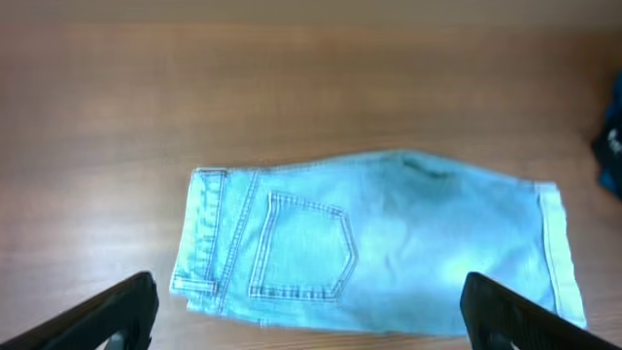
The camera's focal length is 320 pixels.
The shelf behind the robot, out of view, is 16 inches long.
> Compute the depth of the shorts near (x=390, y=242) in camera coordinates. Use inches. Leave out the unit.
16.7
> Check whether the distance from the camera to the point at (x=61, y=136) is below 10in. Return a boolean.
False
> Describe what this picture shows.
A folded light blue denim garment with a visible pocket lies on a brown wood-look surface, with dark gripper fingers at the bottom corners and a dark and blue object at the right edge.
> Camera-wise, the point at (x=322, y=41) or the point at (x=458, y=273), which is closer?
point at (x=458, y=273)
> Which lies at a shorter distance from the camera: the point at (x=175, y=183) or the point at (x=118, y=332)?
point at (x=118, y=332)
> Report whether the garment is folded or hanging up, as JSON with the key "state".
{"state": "folded"}
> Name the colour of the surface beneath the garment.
Brown
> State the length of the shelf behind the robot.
16 inches
